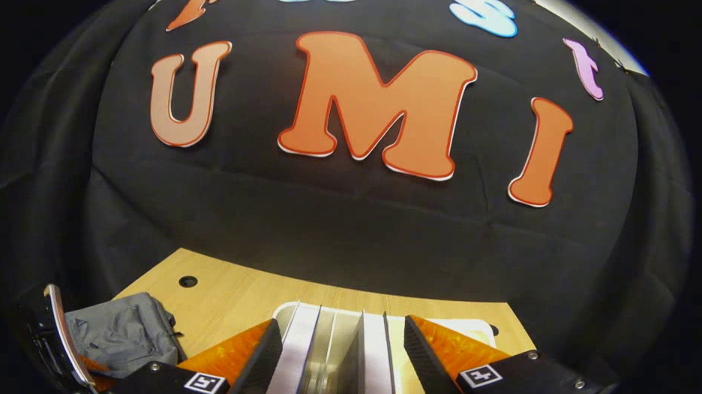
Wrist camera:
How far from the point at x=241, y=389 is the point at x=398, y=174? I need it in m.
0.448
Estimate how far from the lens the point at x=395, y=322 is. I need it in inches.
11.5
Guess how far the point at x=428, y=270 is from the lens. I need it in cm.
55.4
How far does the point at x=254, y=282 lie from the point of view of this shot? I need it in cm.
56.2
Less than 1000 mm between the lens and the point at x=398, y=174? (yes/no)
yes
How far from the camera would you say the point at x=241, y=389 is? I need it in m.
0.057
